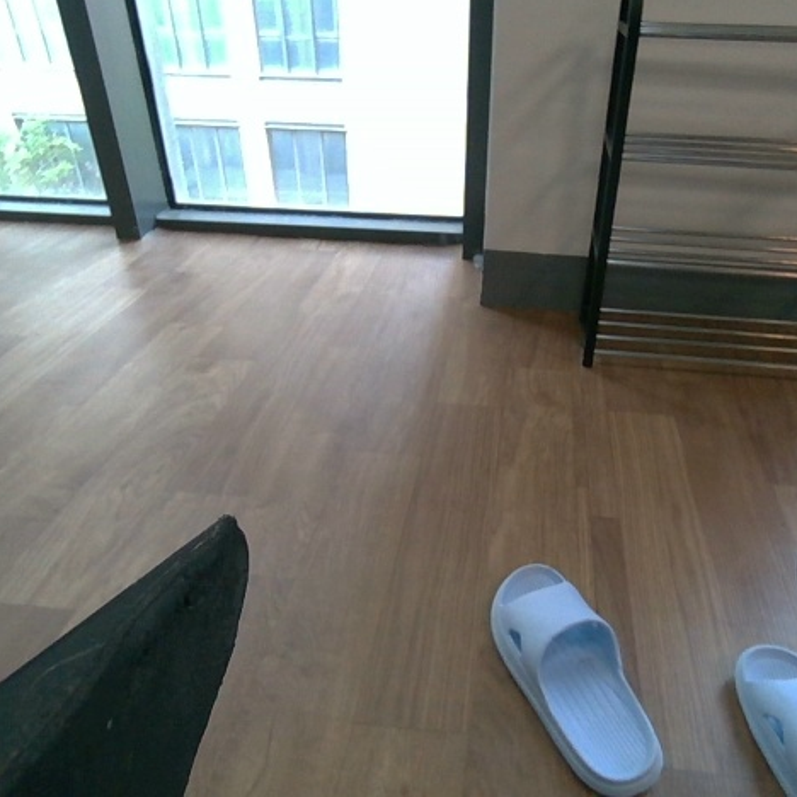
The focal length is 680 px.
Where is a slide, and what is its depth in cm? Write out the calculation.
Location: (576, 678)
Opposite edges: (534, 709), (621, 654)
Span in the image = √((621 − 534)² + (709 − 654)²) = 103 px
Physical span ≈ 9.5 cm
Depth = focal length × physical span / span in the image = 680 × 9.5 / 103 = 62.7 cm
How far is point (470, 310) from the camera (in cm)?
130.7
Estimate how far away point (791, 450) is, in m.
0.930
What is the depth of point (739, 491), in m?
0.861
